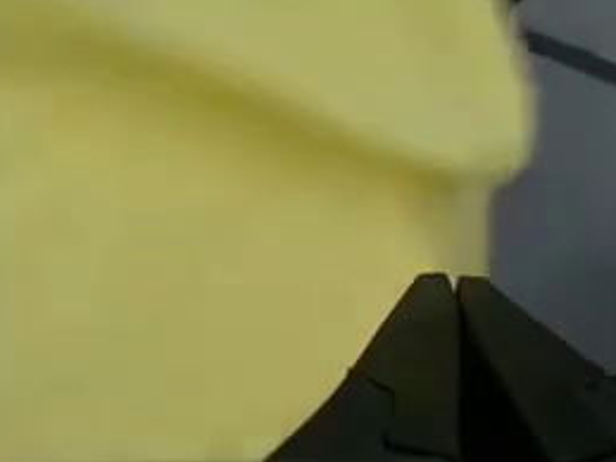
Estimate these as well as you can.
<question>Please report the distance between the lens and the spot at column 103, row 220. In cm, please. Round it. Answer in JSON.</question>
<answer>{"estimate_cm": 17}</answer>
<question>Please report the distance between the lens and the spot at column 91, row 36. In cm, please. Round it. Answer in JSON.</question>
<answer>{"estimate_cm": 19}</answer>
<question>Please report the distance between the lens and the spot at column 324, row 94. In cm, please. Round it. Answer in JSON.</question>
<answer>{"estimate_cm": 20}</answer>
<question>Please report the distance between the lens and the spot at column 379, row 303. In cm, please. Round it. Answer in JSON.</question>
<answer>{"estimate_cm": 19}</answer>
